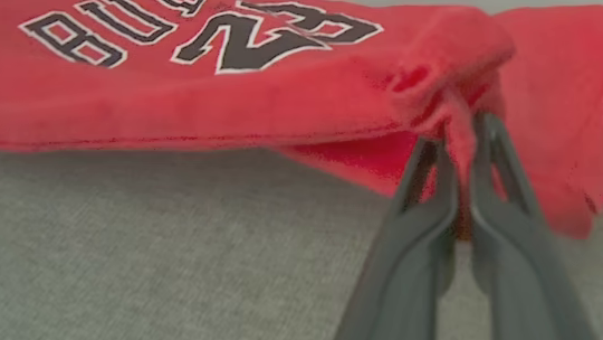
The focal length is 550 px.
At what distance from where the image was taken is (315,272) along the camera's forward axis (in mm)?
195

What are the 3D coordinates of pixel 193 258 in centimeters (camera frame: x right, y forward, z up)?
(-3.6, 21.3, -3.0)

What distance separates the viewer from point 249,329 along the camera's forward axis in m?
0.190

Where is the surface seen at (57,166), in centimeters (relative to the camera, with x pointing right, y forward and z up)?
(-9.8, 26.2, 0.3)

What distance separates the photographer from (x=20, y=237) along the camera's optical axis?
241 millimetres

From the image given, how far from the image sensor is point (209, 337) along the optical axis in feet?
0.632

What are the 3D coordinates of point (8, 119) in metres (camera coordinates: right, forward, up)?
(-0.104, 0.231, 0.020)

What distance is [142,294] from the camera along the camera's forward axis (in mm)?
210

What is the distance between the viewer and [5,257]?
23.7 cm

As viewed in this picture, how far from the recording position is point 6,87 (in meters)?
0.241

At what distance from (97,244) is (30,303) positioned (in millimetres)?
27

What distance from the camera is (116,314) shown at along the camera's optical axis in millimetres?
208

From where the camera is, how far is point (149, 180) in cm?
24.3
